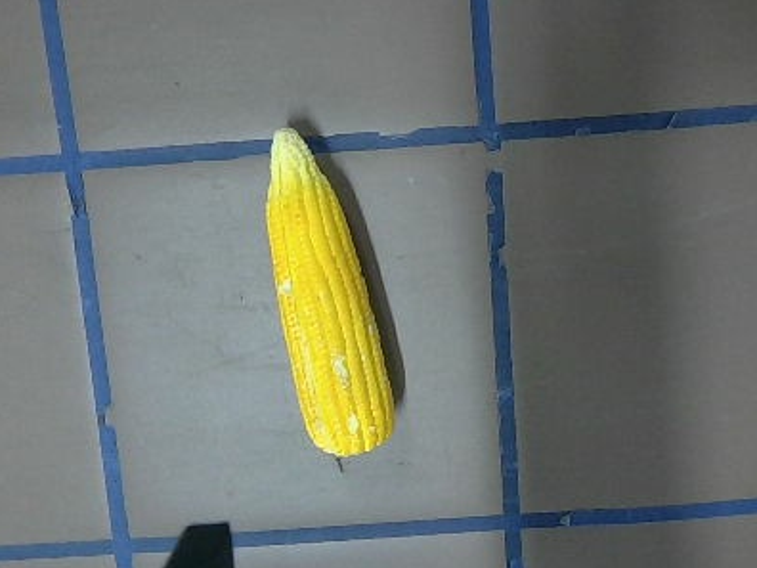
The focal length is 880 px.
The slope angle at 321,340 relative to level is 1 deg.
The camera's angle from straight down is 15 deg.
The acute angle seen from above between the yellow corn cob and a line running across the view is 78 deg.
